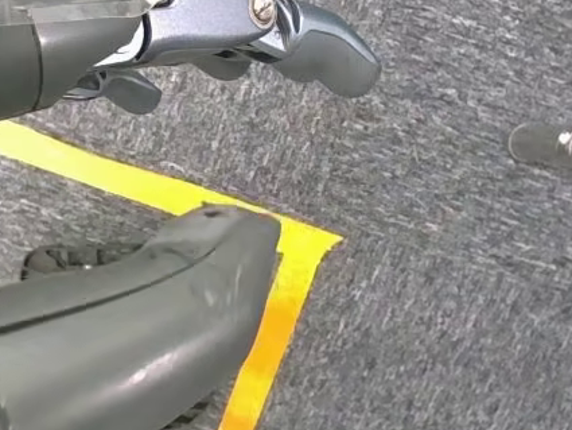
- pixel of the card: Not in this picture
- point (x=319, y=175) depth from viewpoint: 0.453 m
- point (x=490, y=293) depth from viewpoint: 0.469 m
